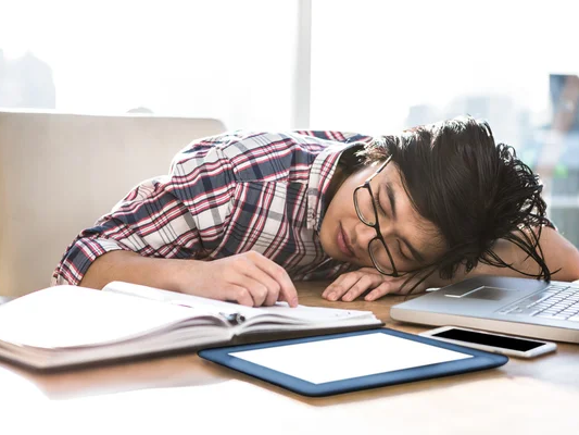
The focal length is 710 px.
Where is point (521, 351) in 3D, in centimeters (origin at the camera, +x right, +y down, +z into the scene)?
(23, 13, 69)

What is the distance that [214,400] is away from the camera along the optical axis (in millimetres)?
536

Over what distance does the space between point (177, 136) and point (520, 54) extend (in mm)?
1951

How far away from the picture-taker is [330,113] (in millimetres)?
2686

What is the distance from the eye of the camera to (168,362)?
646mm

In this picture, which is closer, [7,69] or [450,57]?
[7,69]

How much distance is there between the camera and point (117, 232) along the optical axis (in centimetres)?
124

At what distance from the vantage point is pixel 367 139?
1.55 metres

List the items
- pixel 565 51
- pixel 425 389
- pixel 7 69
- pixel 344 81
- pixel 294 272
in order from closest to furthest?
1. pixel 425 389
2. pixel 294 272
3. pixel 7 69
4. pixel 344 81
5. pixel 565 51

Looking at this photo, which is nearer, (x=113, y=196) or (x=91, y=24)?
(x=113, y=196)

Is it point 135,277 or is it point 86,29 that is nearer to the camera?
point 135,277

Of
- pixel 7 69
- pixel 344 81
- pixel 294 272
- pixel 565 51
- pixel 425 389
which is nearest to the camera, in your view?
pixel 425 389

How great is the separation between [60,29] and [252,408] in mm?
2010

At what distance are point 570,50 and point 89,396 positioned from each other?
3157 millimetres

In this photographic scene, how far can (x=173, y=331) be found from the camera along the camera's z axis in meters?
0.67

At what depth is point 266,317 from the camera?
2.41 feet

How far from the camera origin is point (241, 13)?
2.48 meters

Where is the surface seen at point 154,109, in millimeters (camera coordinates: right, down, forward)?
(-457, -367, 2423)

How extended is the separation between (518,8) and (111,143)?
2.12 metres

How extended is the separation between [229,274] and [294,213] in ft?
1.41

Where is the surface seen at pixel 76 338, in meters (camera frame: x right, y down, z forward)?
(-0.19, 0.11, 0.63)

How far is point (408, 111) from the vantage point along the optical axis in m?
2.84

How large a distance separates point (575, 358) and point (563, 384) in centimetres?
11
